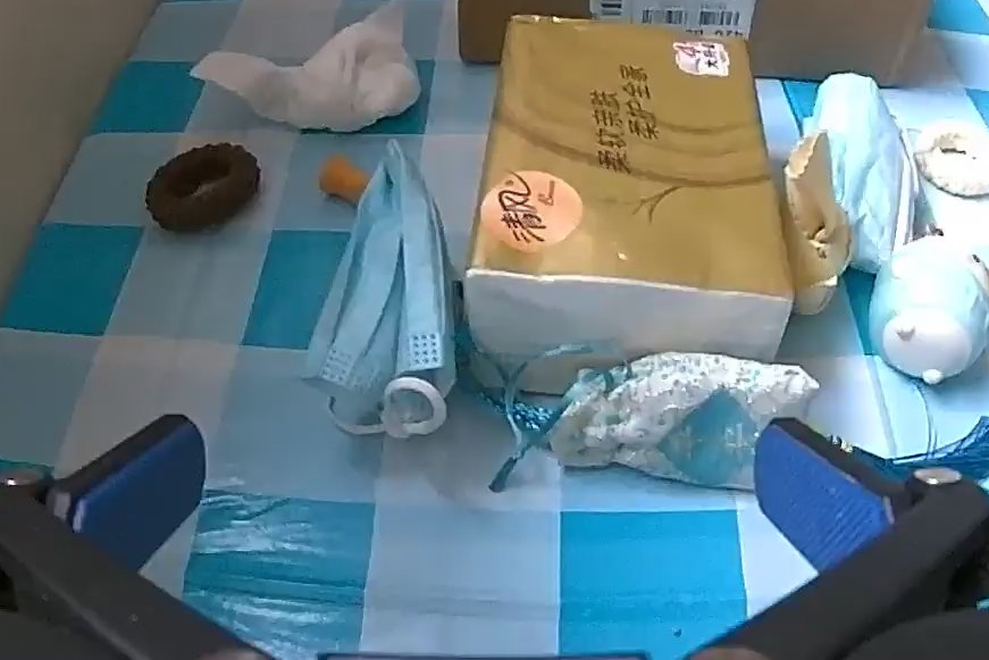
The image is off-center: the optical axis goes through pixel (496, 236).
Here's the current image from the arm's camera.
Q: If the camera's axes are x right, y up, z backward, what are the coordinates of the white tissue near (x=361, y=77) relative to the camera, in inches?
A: (-1.9, 2.4, -13.8)
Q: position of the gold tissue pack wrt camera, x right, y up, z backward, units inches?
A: (1.7, 0.0, -9.5)
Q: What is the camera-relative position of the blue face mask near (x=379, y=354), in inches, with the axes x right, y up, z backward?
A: (-1.1, -1.5, -9.3)
